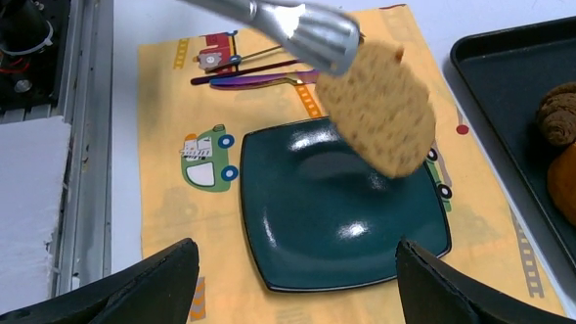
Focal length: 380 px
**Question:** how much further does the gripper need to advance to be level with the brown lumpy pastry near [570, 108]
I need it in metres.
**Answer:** 0.227

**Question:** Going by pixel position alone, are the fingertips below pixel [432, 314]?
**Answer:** no

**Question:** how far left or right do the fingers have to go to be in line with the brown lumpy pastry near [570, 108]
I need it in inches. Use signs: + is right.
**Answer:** 10.0

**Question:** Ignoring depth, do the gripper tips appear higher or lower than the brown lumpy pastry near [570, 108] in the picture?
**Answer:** lower

